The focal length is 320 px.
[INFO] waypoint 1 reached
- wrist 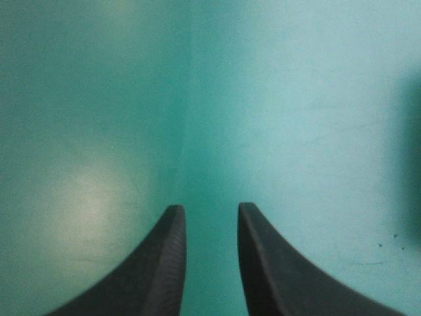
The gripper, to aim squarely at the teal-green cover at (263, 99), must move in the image up.
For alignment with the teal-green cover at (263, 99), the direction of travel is right.
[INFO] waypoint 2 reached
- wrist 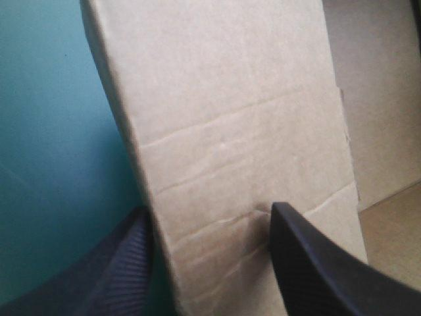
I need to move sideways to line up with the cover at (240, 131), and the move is 1 centimeter to the right.
